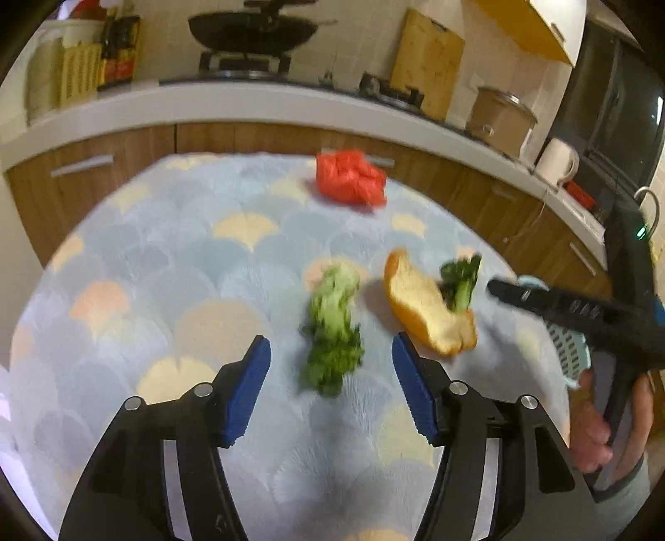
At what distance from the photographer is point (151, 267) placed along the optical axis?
16.1 cm

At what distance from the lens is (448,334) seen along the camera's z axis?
176 mm

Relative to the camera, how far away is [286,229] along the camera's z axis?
9.19 inches

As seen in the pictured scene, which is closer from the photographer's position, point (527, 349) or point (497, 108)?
point (527, 349)

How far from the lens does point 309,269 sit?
8.16 inches

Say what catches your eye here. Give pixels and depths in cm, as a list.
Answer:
- leafy scrap (333, 333): 14.9 cm

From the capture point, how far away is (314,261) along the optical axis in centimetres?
21.5

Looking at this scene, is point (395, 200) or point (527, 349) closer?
point (527, 349)

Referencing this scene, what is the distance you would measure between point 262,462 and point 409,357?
96 millimetres

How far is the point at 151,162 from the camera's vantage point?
285mm

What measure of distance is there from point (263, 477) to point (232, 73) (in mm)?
628

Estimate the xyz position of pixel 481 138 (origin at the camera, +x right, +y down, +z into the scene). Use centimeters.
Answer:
(54.4, -50.0, 71.7)

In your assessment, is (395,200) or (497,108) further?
(497,108)

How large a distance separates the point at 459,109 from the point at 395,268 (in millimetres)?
1177

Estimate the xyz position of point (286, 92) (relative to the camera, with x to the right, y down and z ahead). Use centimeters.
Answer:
(-6.3, -25.0, 28.0)

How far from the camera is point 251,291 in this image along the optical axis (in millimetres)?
176

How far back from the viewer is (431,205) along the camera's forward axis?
0.37 m

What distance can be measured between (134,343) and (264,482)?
115 millimetres
